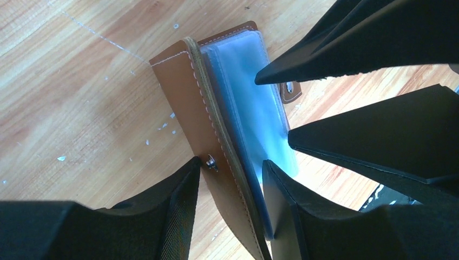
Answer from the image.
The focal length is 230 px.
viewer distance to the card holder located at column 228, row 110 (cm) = 12
